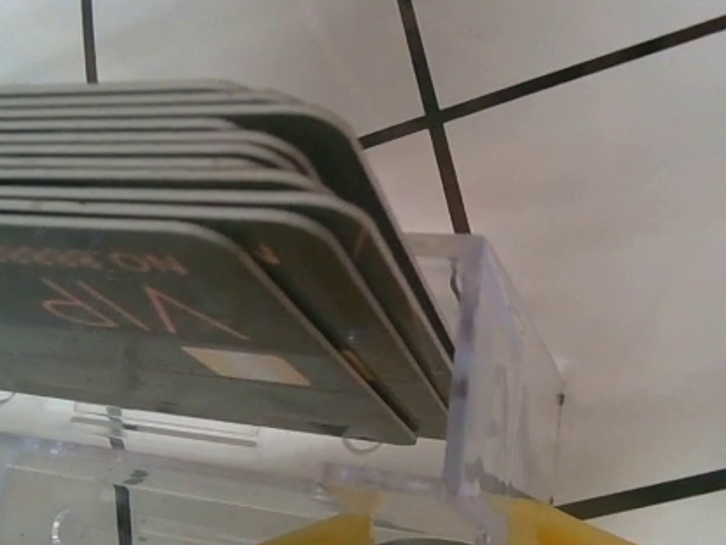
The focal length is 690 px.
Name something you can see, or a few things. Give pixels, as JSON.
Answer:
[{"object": "clear plastic tray", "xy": [499, 372]}]

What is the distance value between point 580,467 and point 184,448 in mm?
96

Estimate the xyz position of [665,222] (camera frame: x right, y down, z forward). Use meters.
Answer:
(0.068, -0.011, 0.150)

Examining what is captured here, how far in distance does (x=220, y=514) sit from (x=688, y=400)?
111 mm

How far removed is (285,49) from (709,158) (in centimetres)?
11.7

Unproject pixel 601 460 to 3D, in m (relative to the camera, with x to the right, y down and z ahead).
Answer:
(0.051, 0.040, 0.141)

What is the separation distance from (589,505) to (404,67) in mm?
118

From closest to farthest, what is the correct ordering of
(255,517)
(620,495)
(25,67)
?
(620,495)
(255,517)
(25,67)

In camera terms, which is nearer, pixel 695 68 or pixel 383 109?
pixel 695 68

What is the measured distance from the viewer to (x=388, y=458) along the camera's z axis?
0.156 meters

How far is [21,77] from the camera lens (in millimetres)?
231

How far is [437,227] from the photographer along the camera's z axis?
6.63 inches

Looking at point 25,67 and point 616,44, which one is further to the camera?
point 25,67

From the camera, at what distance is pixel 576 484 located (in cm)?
14.2

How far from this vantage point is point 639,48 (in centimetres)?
16.4

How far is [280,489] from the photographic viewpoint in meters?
0.163

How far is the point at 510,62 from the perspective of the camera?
174 mm

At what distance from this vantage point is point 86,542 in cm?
17.8
